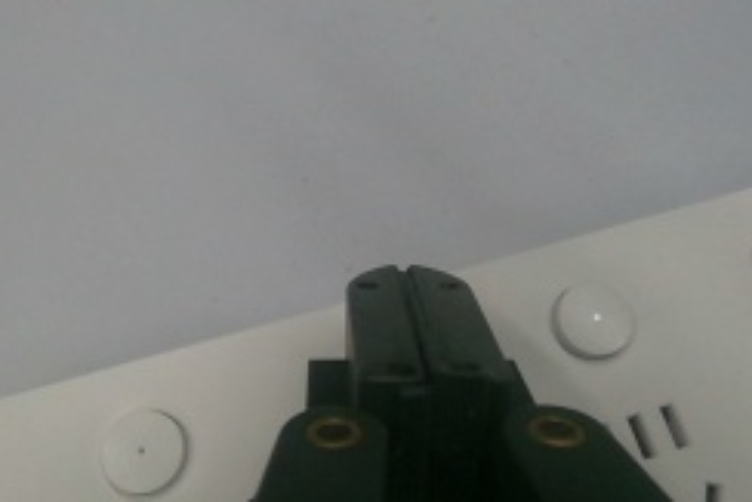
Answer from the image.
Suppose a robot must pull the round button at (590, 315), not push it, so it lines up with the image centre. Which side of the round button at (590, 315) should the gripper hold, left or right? left
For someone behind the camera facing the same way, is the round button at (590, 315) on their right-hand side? yes
